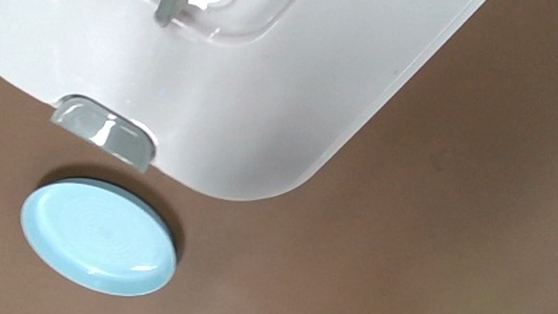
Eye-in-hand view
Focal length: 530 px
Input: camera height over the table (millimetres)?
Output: approx. 404 millimeters
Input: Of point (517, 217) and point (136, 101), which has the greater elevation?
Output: point (136, 101)
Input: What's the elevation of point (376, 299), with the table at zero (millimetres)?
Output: approx. 0 millimeters
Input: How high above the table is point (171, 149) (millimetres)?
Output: approx. 155 millimeters
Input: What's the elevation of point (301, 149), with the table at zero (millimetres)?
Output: approx. 155 millimeters
